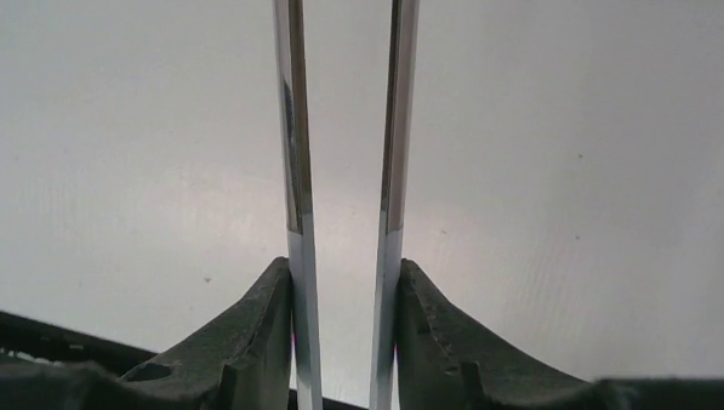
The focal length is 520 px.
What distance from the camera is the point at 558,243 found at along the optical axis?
0.29 meters

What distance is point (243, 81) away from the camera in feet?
0.94

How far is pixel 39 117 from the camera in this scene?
0.31m

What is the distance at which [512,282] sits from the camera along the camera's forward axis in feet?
1.00

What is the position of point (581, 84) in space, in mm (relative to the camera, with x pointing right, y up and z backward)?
(109, 60, -261)

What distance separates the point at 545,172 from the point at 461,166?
4.4cm

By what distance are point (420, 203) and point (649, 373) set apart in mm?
172

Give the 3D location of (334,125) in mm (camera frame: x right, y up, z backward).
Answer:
(-15, 44, -288)

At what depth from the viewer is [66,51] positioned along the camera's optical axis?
11.67 inches

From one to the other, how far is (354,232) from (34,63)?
213 millimetres

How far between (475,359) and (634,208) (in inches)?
9.32

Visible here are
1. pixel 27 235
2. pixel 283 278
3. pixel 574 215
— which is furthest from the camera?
pixel 27 235

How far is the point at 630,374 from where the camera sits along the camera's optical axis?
1.030 feet

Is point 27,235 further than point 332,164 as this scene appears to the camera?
Yes

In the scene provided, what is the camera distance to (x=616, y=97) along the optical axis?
0.855 feet

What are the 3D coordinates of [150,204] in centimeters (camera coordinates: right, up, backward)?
(-13.2, 0.0, -32.3)

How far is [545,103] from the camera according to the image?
0.876ft

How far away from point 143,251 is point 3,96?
0.13 meters

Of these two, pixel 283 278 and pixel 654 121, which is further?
pixel 654 121

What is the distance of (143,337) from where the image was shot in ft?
1.19

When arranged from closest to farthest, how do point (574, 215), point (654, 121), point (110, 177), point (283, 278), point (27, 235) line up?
point (283, 278)
point (654, 121)
point (574, 215)
point (110, 177)
point (27, 235)

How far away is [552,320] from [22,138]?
343 mm

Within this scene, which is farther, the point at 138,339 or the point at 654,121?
the point at 138,339
